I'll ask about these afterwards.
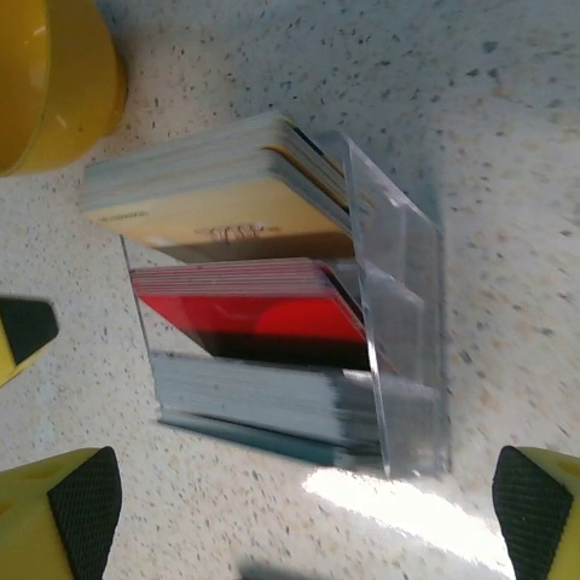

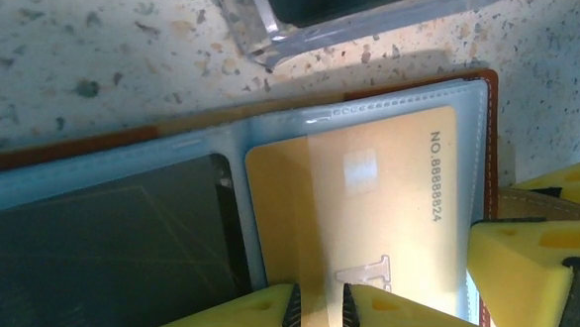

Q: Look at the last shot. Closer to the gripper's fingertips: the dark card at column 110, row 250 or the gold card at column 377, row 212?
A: The gold card.
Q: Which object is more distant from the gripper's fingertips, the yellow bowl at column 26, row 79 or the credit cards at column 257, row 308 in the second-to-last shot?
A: The yellow bowl.
